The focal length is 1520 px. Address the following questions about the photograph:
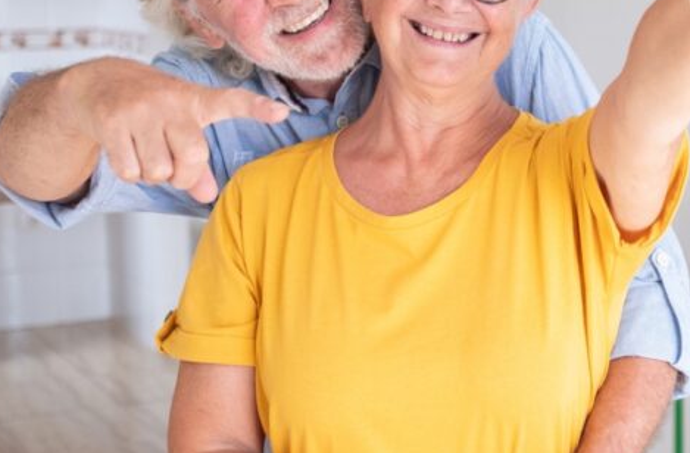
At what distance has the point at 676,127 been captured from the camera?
119cm

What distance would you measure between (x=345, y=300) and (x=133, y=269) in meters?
5.42

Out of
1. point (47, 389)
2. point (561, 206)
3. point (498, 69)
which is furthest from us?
point (47, 389)

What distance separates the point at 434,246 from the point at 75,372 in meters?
4.96

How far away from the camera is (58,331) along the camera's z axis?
691 cm

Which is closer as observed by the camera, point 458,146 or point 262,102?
point 262,102

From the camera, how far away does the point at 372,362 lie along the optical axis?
1.40m

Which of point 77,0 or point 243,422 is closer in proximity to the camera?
point 243,422

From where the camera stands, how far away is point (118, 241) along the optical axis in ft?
22.8

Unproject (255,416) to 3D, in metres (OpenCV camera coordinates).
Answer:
(-0.09, 0.19, 1.55)

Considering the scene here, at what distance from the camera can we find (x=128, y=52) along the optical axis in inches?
263

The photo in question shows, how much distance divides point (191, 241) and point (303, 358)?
4.67m

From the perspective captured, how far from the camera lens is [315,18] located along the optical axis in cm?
160

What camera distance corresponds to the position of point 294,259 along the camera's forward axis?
1.46 meters

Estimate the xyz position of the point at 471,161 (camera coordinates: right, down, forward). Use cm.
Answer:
(12, -6, 146)

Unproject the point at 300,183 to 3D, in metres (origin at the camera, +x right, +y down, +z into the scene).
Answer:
(-0.04, -0.04, 1.51)

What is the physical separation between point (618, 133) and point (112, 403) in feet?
15.3

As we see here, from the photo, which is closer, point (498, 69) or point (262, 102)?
point (262, 102)

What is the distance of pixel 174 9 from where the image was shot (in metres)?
1.73

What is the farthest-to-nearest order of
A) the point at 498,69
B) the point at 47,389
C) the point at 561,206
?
the point at 47,389 → the point at 498,69 → the point at 561,206

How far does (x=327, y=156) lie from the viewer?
153 centimetres

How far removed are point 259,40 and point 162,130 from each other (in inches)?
17.4

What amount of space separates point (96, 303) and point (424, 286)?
5853mm
